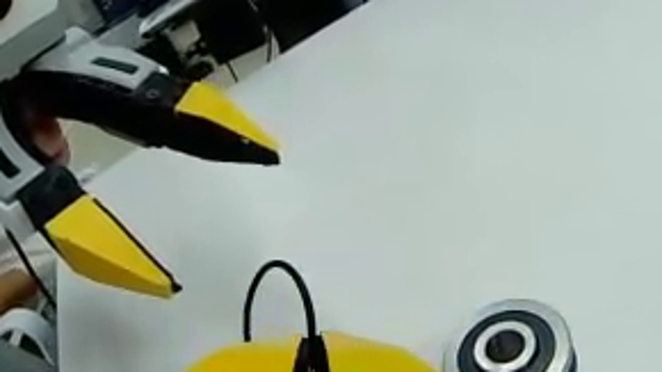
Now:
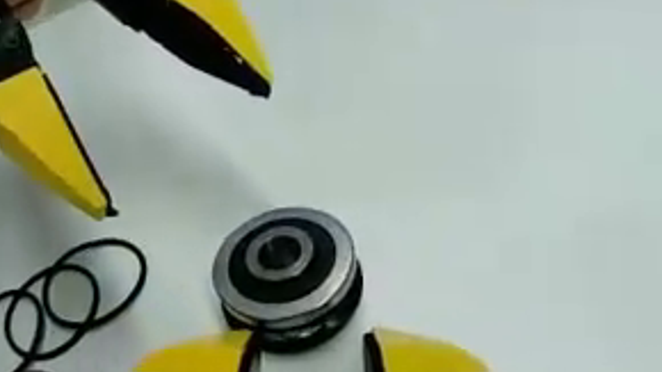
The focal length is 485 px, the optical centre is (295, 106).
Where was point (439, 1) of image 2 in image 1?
[537, 64]
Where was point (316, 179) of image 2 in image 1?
[492, 269]
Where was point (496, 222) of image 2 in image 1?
[661, 268]
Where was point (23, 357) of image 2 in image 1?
out of view
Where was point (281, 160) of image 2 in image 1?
[453, 258]
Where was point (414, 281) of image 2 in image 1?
[610, 339]
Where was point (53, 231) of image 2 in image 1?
hidden
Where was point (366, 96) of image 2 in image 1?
[509, 178]
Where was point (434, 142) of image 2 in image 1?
[587, 208]
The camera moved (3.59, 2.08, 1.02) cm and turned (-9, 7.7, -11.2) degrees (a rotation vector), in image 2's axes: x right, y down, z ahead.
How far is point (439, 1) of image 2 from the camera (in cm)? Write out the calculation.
Match in image 1: (537, 64)
Lens distortion: too large to triangulate
Estimated depth ≈ 30.3 cm
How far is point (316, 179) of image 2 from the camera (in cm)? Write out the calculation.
Match in image 1: (492, 269)
Lens distortion: too large to triangulate
Estimated depth ≈ 18.6 cm
